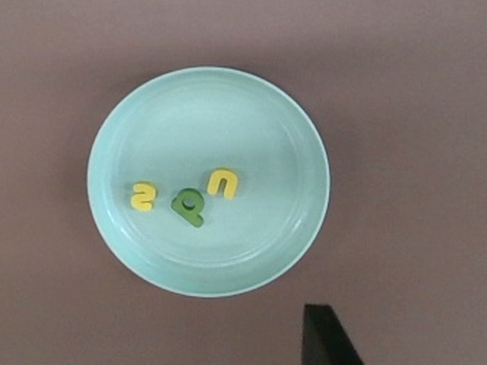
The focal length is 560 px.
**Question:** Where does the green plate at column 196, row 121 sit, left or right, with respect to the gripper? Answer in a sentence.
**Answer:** Horizontally, the green plate at column 196, row 121 is offset from the gripper to the right.

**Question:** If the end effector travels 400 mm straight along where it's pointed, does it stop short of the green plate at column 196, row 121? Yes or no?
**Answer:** no

